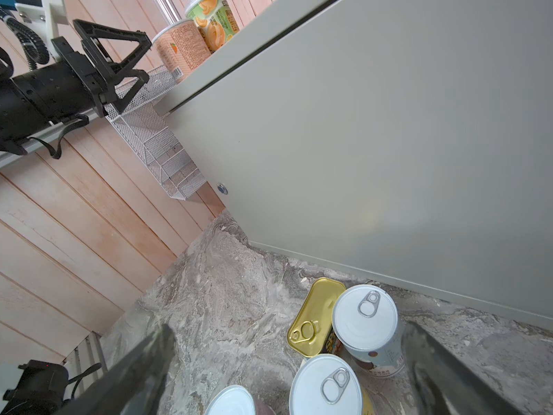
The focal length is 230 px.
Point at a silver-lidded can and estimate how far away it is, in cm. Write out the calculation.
Position in the image: (366, 324)
Endpoints: (341, 341), (398, 322)
Size in the image = √((398 - 341)² + (341 - 322)²) = 60 px
Real size ≈ 6.5 cm
Depth = focal length × real size / size in the image = 230 × 6.5 / 60 = 24.9 cm
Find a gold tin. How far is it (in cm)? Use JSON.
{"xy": [311, 336], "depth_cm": 29.0}
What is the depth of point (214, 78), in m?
0.28
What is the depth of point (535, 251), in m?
0.19
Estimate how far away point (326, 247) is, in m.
0.39
